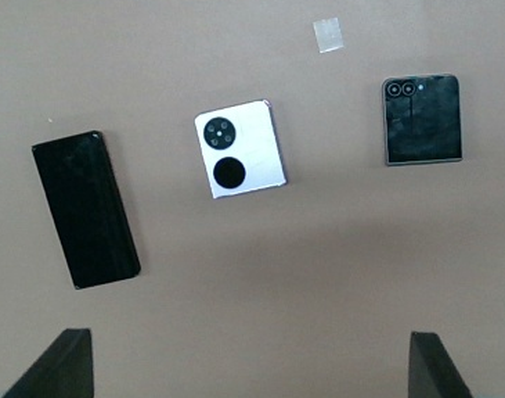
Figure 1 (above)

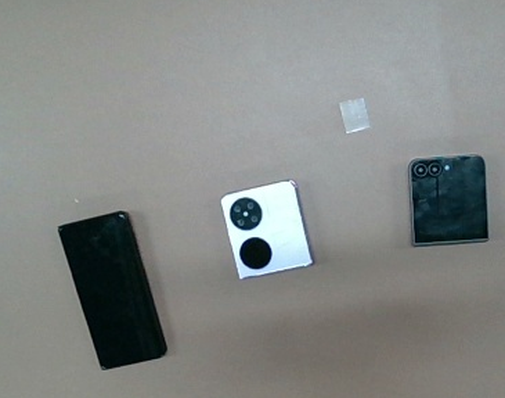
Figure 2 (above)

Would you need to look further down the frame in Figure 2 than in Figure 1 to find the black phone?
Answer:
yes
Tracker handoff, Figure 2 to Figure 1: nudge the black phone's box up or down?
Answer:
up
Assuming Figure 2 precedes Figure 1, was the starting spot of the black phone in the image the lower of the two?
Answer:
yes
